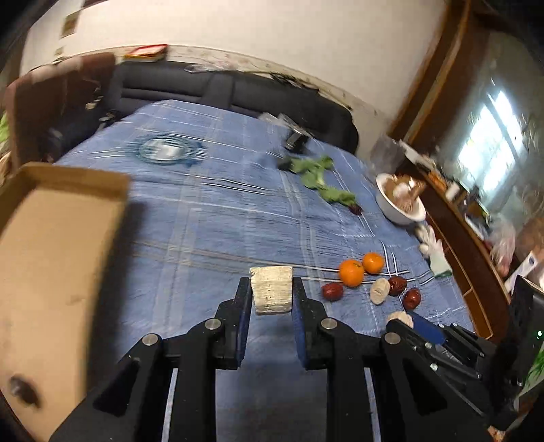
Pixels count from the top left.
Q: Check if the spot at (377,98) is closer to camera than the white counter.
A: I don't see a white counter.
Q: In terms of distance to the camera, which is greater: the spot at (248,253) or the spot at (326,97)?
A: The spot at (326,97)
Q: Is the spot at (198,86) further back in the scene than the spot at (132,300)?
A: Yes
